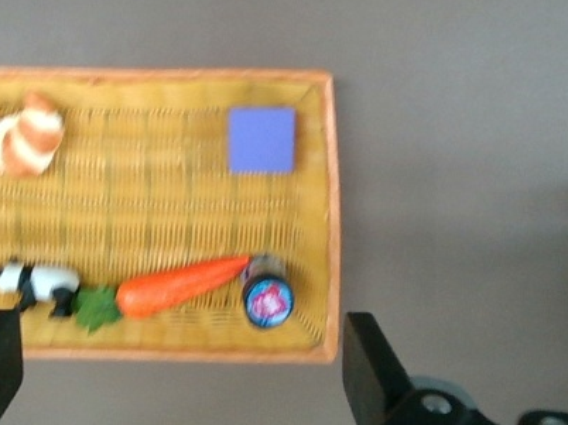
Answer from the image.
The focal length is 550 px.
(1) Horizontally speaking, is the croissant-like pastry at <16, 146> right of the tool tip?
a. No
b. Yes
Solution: a. No
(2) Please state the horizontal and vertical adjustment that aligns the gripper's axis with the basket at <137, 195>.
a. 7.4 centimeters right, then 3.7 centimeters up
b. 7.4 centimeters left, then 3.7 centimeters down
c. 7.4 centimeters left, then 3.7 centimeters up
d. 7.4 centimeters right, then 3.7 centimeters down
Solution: b. 7.4 centimeters left, then 3.7 centimeters down
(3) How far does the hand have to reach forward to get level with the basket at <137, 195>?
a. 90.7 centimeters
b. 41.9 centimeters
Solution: b. 41.9 centimeters
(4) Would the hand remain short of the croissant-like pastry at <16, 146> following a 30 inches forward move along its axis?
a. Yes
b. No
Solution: b. No
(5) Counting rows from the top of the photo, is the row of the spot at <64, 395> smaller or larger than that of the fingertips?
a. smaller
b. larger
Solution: b. larger
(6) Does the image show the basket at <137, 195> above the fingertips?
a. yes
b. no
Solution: a. yes
